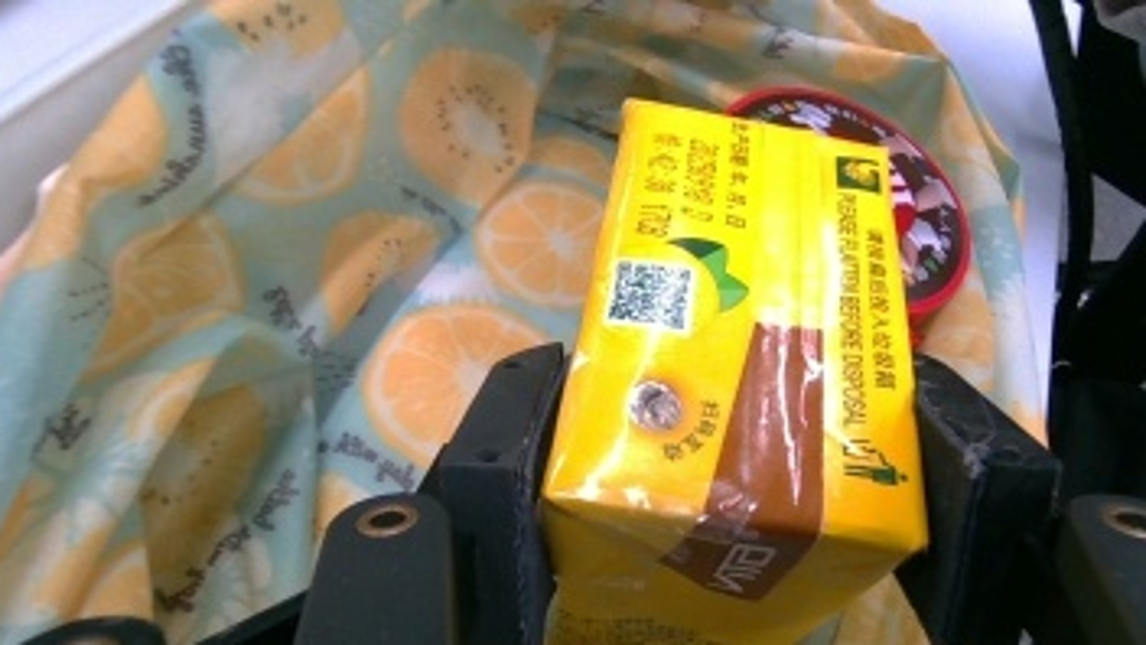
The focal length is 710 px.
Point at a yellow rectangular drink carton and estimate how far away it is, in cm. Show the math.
Location: (734, 392)
Opposite edges: (566, 383), (916, 445)
Size in pixels = √((916 − 566)² + (445 − 383)²) = 355 px
Real size ≈ 4.2 cm
Depth = focal length × real size ÷ size in pixels = 710 × 4.2 ÷ 355 = 8.4 cm
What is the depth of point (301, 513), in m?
0.158
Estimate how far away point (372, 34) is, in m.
0.151
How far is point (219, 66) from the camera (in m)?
0.123
